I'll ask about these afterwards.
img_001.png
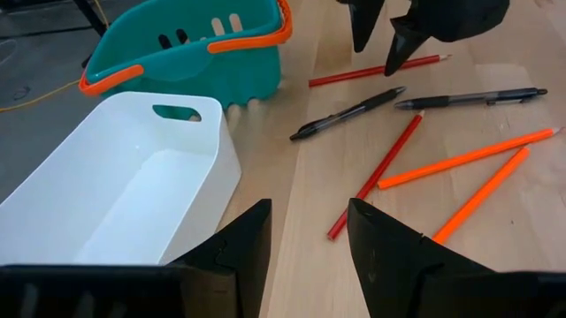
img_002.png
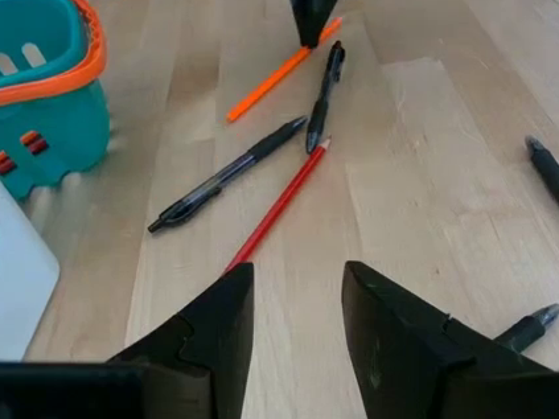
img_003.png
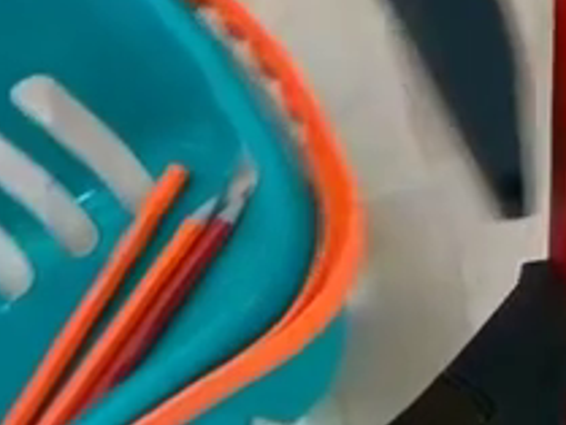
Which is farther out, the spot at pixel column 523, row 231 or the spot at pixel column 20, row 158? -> the spot at pixel column 20, row 158
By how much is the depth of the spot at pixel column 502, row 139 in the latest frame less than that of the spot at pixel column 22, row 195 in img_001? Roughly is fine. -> 12 cm
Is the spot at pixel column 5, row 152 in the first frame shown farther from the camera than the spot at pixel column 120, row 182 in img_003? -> yes
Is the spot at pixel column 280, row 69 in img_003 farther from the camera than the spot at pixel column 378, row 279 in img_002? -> yes
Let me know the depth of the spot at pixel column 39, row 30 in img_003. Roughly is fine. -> 29 cm
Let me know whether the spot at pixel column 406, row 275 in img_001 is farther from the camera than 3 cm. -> yes
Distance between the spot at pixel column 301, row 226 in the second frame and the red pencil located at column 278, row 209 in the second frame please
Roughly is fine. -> 2 cm
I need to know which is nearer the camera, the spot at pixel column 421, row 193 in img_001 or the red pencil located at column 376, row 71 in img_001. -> the spot at pixel column 421, row 193 in img_001
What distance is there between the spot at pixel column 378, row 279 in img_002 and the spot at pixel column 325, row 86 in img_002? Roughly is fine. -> 28 cm
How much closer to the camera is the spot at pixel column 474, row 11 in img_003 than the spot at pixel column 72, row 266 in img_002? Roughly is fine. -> 18 cm
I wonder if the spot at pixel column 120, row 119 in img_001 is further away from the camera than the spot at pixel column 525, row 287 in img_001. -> yes
